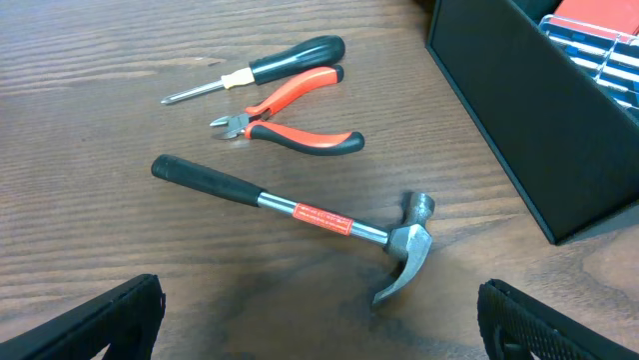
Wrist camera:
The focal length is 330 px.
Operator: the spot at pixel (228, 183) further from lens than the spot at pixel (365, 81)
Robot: No
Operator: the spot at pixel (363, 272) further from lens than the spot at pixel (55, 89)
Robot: No
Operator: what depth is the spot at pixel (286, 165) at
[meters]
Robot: Approx. 0.220m
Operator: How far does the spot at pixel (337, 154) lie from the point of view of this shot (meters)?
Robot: Approx. 0.215m
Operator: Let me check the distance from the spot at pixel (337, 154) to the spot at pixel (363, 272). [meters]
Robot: Approx. 0.078m
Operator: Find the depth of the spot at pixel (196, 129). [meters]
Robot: Approx. 0.241m
